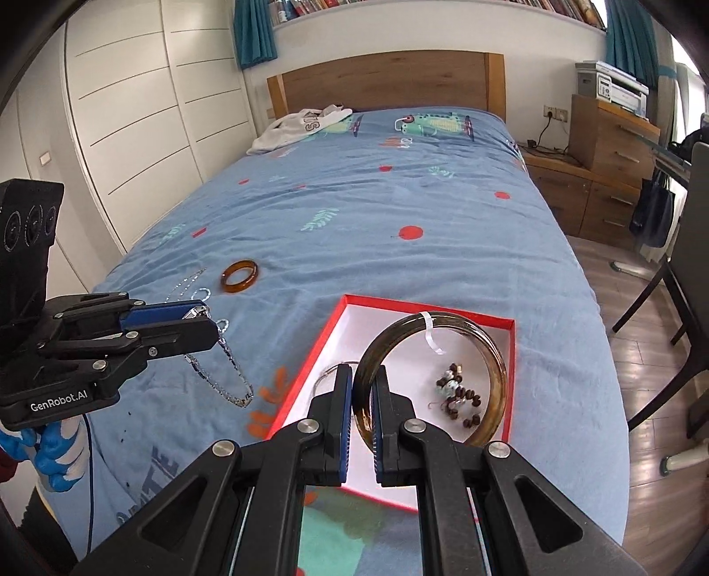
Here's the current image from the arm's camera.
Where along the depth axis is pixel <461, 370>, counting from the camera? In cm, please. A rough figure will do.

~27 cm

Where along the depth axis is pixel <460, 150>, counting from the camera? In cm, please. A rough figure will do.

~87 cm

Where along the depth axis is pixel <405, 120>, counting from the camera? In cm, please. A rough figure will do.

~111 cm

Where along the depth axis is pixel <200, 171>, counting from the camera? In cm, please. A rough figure will do.

~140 cm

